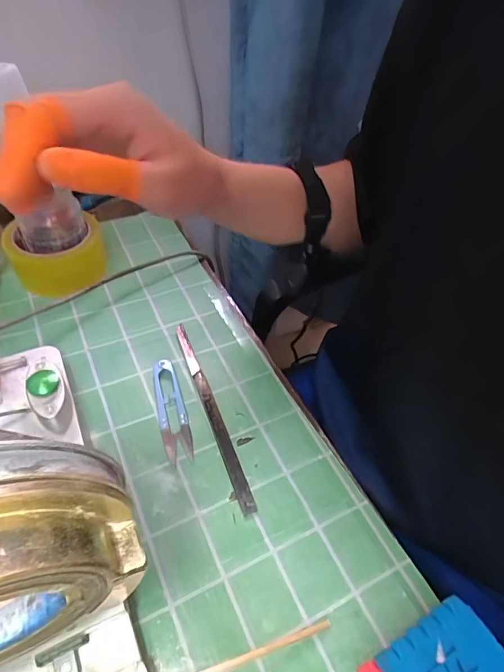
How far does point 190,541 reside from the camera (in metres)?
0.315

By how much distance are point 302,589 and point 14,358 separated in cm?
30.2

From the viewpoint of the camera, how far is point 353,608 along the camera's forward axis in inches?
11.55

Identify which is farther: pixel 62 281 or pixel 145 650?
pixel 62 281

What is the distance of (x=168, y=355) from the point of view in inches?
16.63

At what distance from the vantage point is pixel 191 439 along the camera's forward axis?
0.368m

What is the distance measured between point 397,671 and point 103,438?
0.863 feet

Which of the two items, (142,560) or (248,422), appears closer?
(142,560)

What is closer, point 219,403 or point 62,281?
point 219,403

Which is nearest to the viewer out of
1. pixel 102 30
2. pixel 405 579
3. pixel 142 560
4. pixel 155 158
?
pixel 142 560

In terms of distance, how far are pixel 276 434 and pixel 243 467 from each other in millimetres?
43

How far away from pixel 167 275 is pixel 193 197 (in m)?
0.236

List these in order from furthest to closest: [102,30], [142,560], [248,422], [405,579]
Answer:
[102,30]
[248,422]
[405,579]
[142,560]

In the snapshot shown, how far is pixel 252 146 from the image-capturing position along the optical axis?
0.622 m

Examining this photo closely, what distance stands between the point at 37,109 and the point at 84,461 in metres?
0.180

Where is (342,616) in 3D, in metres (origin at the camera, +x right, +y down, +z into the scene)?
(0.061, 0.189, 0.290)

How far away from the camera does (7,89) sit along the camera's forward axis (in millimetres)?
358

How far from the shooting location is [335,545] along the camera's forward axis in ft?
1.042

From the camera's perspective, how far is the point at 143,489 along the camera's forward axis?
336 millimetres

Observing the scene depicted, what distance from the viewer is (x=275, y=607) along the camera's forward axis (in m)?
0.290

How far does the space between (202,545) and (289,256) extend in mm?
246

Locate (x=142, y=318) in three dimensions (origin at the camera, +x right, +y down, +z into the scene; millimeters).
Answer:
(-116, -19, 455)

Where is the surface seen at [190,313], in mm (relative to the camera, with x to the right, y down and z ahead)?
(-66, -24, 461)
